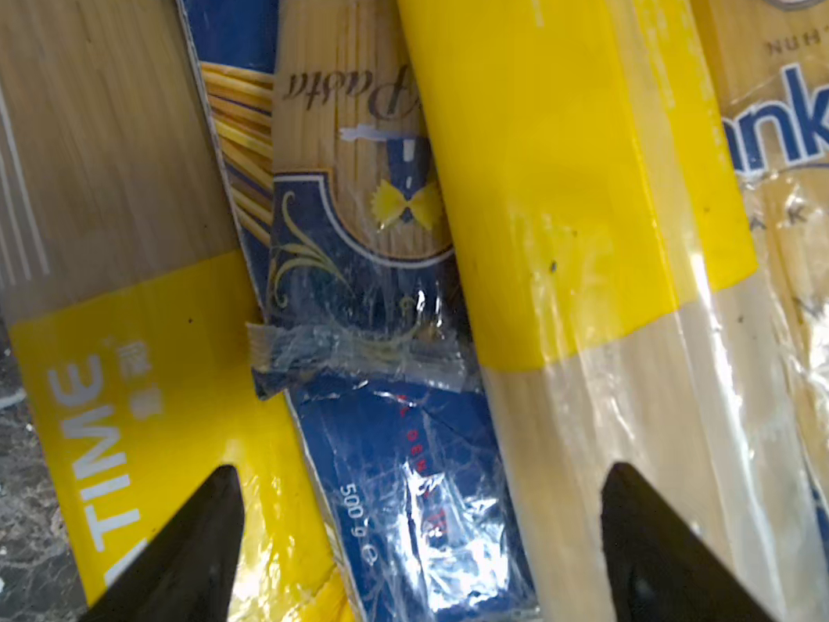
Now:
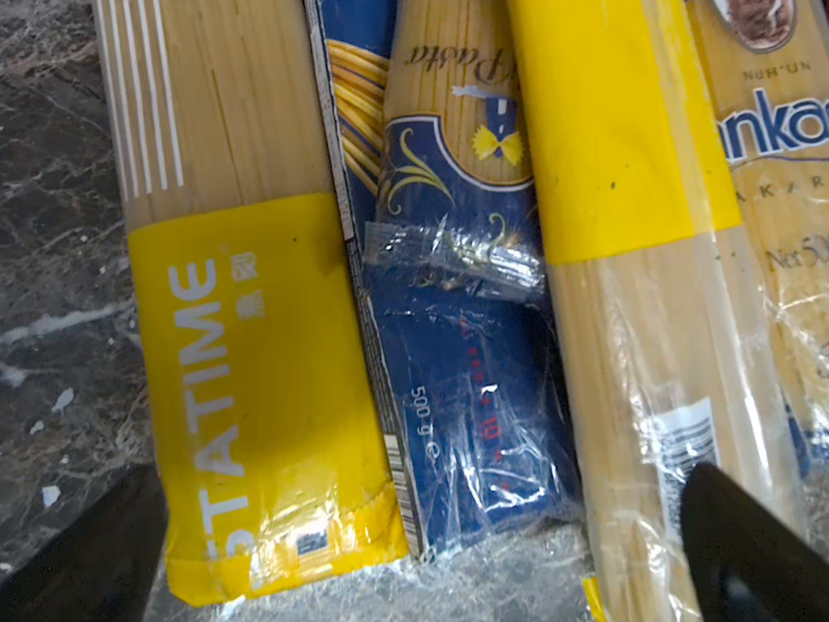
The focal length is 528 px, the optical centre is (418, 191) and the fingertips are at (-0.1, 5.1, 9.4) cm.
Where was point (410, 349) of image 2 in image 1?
[335, 441]
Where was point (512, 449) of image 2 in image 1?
[464, 547]
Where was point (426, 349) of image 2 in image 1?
[354, 440]
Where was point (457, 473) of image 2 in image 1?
[399, 578]
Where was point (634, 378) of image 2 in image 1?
[595, 497]
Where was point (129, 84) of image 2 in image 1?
out of view
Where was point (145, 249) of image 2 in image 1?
[23, 350]
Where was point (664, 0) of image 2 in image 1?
out of view
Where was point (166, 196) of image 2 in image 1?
[33, 287]
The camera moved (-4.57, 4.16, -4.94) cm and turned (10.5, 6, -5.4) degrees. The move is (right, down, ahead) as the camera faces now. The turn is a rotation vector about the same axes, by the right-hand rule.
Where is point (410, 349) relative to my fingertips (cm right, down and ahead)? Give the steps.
In image 1: (335, 441)
Lens distortion: small
With the camera's turn undone = (335, 441) rotated by (-10.5, -6, 5.4) degrees = (232, 568)
Disparity in y = 568 - 349 = 219 px
Pixels from centre = 568 - 191 = 377 px
Depth = (focal length * move down - pixels from centre * move ahead) / disparity = (528 * 4.16 - 377 * (-4.94)) / 219 = (2196.48 - (-1862.38)) / 219 = 4058.86 / 219 = 18.5 cm
Right of the camera ≈ -0.3 cm
Down from the camera ≈ 5.2 cm
From the fingertips = (right, down, depth) - fingertips = (-0.3, 5.2, 18.5) - (-0.1, 5.1, 9.4) = (-0.2, 0.1, 9.1) cm
Would the fingertips close on that exact spot? no
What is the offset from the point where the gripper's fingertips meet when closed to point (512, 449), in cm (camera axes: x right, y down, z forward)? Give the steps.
In image 1: (464, 547)
Lens distortion: small
With the camera's turn undone = (464, 547) rotated by (-10.5, -6, 5.4) degrees = (367, 710)
Disparity in y = 710 - 449 = 261 px
Pixels from centre = 710 - 191 = 519 px
Depth = (focal length * move down - pixels from centre * move ahead) / disparity = (528 * 4.16 - 519 * (-4.94)) / 261 = (2196.48 - (-2563.86)) / 261 = 4760.34 / 261 = 18.2 cm
Right of the camera ≈ 3.3 cm
Down from the camera ≈ 8.3 cm
From the fingertips = (right, down, depth) - fingertips = (3.3, 8.3, 18.2) - (-0.1, 5.1, 9.4) = (3.4, 3.2, 8.8) cm
Would the fingertips close on that exact spot? no
